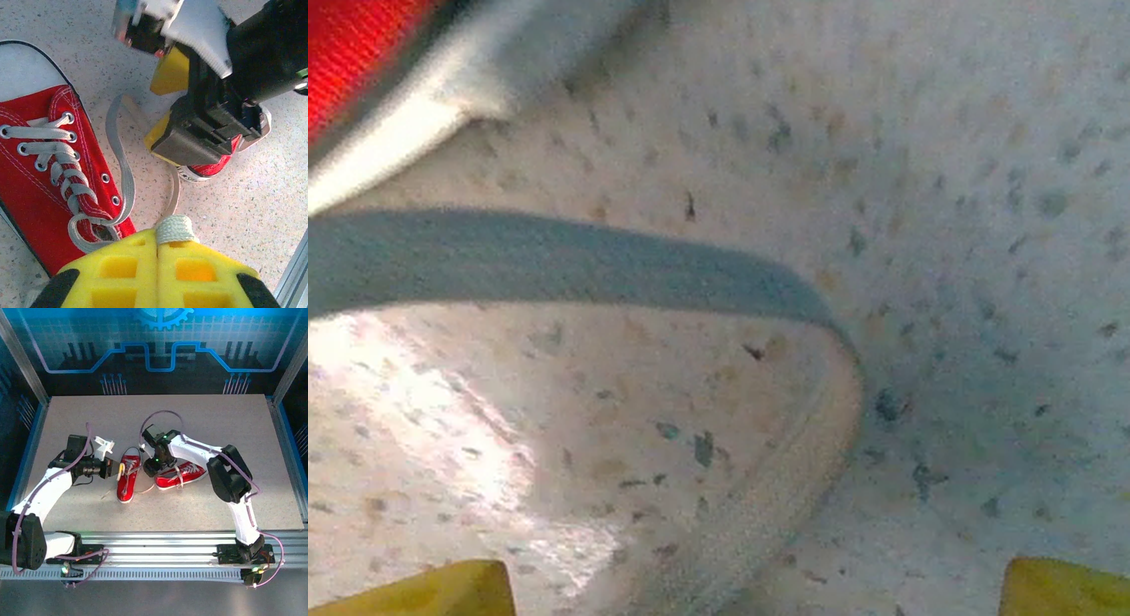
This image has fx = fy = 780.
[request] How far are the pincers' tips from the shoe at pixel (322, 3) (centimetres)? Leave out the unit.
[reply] 7.6
